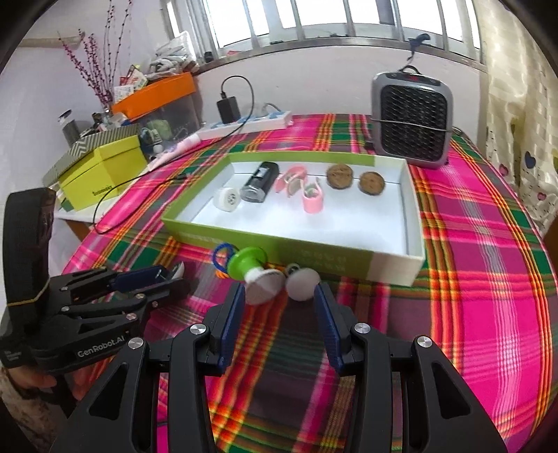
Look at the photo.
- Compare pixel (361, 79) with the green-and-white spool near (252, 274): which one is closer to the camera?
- The green-and-white spool near (252, 274) is nearer the lens.
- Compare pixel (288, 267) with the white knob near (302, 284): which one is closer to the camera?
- The white knob near (302, 284) is nearer the lens.
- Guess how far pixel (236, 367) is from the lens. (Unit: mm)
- Estimated at 124 mm.
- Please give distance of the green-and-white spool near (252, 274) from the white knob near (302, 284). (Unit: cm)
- roughly 3.6 cm
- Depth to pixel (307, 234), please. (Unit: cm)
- About 19.9 cm.
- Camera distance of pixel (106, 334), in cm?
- 7.9 cm from the camera.
